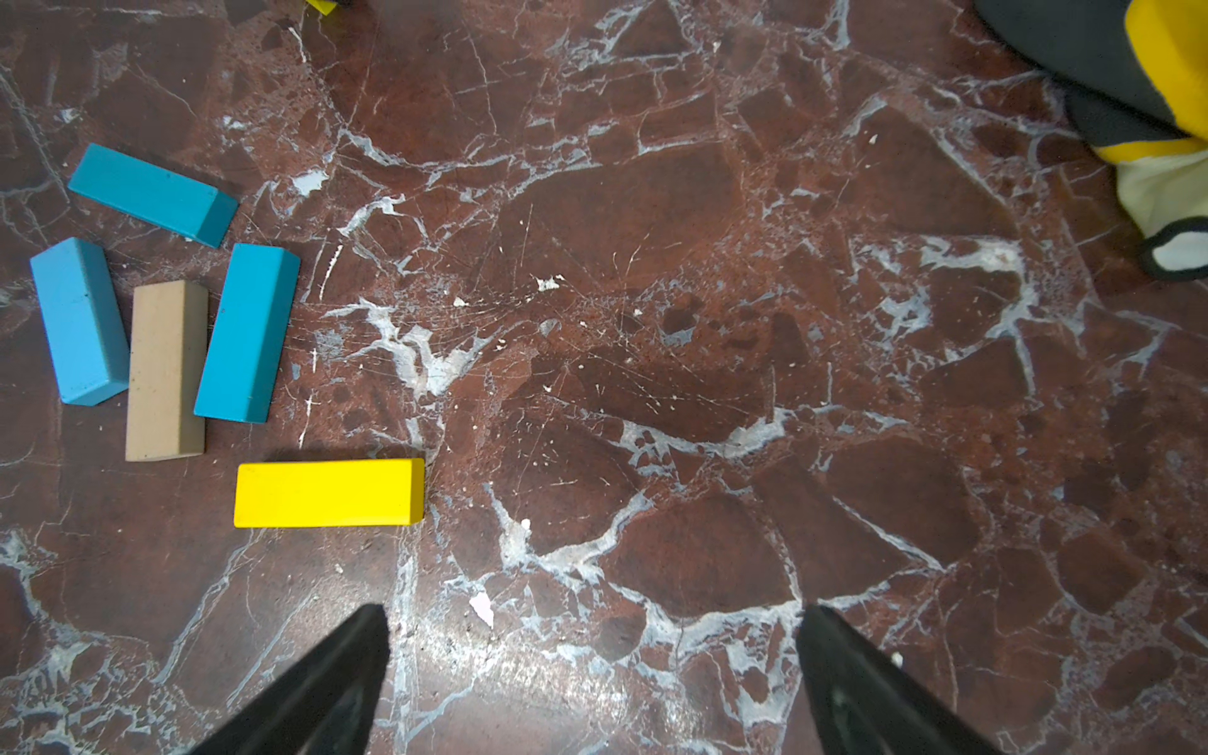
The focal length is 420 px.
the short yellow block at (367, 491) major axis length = 9.5 centimeters
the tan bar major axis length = 9.1 centimeters
